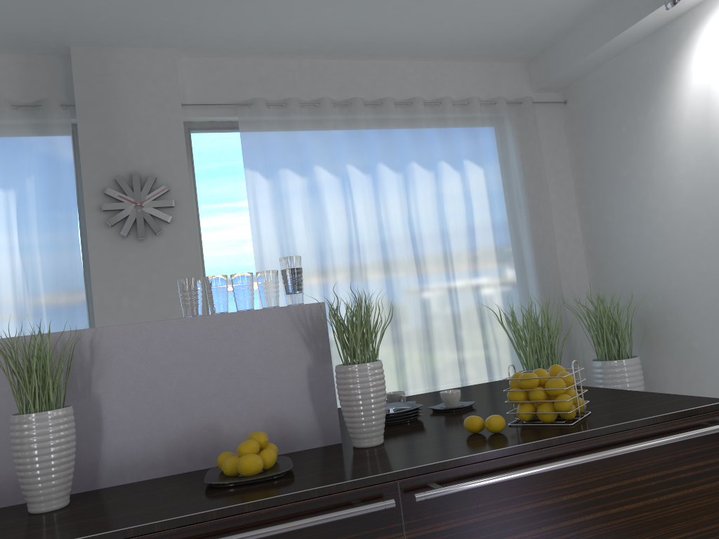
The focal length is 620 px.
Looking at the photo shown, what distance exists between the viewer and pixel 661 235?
506 centimetres

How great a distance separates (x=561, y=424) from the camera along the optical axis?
179 cm

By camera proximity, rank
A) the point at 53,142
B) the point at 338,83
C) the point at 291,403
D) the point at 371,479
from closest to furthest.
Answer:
the point at 371,479 → the point at 291,403 → the point at 53,142 → the point at 338,83

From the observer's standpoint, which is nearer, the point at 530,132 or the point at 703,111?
the point at 703,111

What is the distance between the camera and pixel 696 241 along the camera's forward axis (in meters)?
4.74

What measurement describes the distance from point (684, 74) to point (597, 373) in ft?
7.95

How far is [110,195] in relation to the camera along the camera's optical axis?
4507 millimetres

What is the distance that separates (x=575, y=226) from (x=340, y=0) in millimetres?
3085

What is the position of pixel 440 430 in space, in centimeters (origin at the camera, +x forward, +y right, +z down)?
(195, 25, 51)

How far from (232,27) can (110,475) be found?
12.3 feet

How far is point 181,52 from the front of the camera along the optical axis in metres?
4.91

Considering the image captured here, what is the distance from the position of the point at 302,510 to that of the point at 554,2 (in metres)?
4.63

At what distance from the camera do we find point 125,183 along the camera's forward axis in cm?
455

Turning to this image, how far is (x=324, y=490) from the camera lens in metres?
1.45

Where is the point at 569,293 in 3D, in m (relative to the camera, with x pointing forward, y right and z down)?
(5.86, 1.97, 0.22)

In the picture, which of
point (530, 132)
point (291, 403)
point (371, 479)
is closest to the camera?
point (371, 479)

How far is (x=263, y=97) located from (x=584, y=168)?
3031 millimetres

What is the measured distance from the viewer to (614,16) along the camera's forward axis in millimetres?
4928

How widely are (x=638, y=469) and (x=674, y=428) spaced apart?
0.17 metres

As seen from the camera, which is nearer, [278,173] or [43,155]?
[43,155]

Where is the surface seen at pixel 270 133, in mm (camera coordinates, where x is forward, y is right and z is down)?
(5065, -722, -1105)

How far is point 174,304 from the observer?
4606 mm

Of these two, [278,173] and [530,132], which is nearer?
[278,173]
